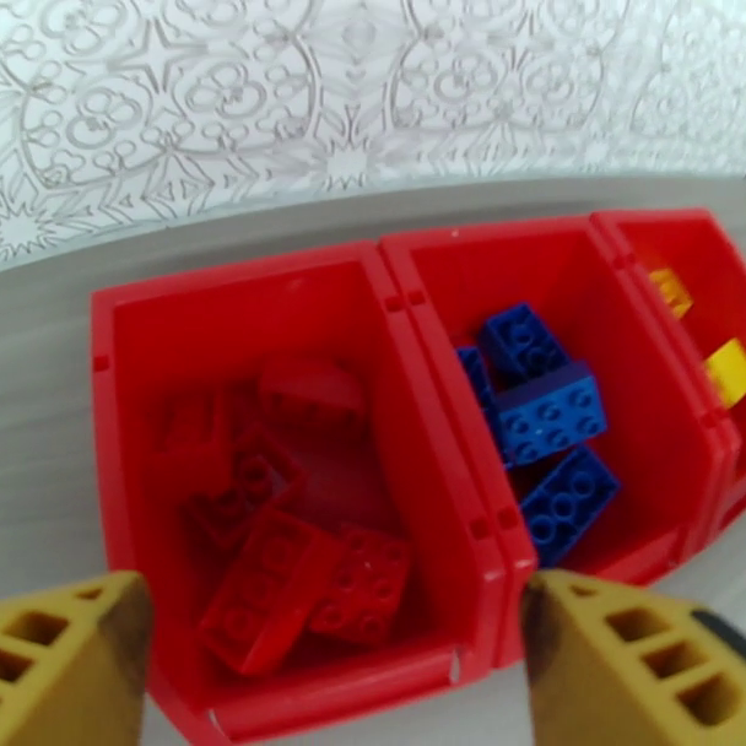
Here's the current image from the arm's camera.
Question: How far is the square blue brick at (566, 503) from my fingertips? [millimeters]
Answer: 165mm.

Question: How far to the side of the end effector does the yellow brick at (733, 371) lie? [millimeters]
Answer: 237mm right.

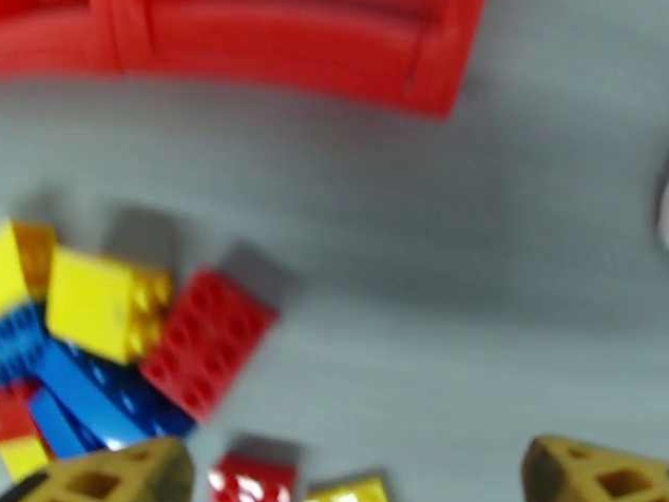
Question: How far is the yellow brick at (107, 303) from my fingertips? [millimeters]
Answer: 104mm.

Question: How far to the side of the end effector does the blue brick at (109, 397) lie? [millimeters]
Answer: 94mm left.

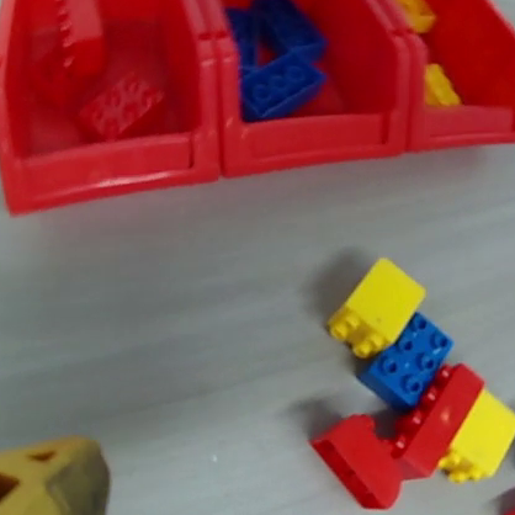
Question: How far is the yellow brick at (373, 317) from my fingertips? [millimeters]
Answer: 172mm.

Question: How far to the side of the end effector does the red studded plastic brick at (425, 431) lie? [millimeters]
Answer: 51mm right.

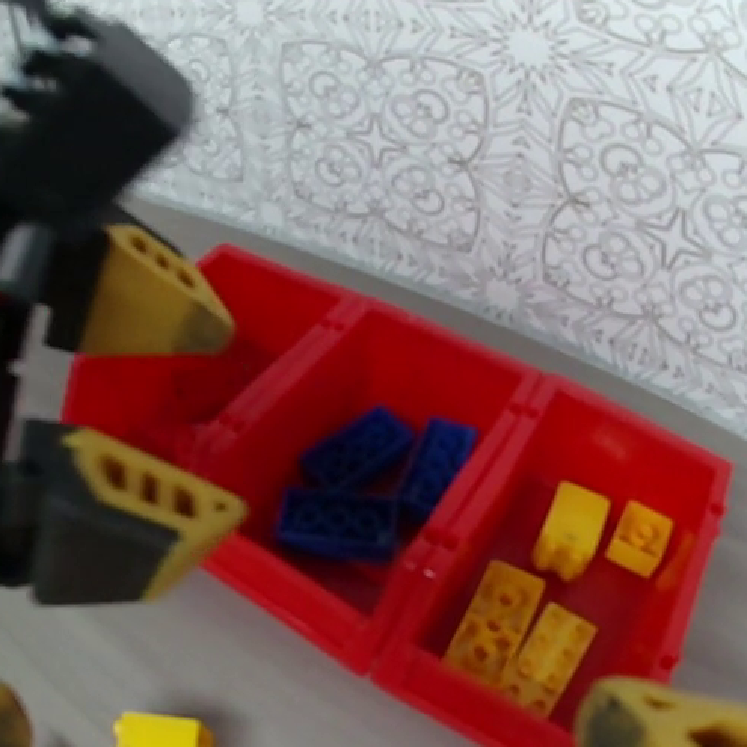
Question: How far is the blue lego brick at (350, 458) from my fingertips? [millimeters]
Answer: 282mm.

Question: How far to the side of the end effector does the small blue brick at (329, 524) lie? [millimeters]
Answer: 9mm right.

